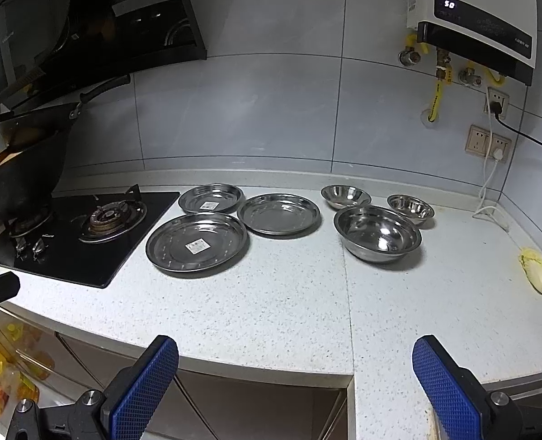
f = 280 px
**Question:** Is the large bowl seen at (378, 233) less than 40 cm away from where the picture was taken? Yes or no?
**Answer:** no

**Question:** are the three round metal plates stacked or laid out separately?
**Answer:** They're laid out separately, not stacked.

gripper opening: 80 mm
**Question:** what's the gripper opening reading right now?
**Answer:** 80 mm

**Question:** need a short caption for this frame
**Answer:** Metal plates and bowls set out on a white speckled kitchen counter.

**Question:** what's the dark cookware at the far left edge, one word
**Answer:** Wok

